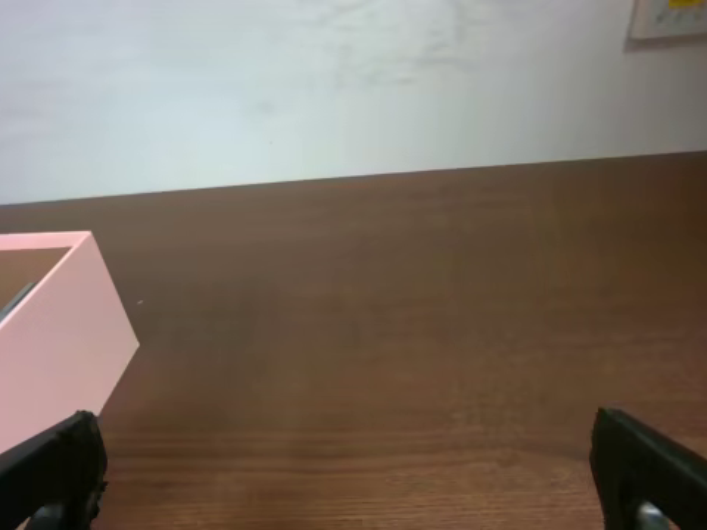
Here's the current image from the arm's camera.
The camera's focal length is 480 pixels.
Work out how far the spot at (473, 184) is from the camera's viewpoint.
About 0.571 m from the camera.
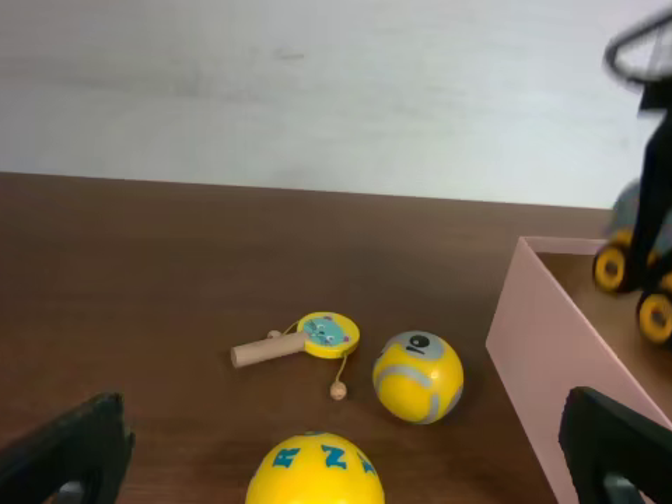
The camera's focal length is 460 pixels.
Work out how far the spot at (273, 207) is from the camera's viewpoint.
About 0.560 m from the camera.
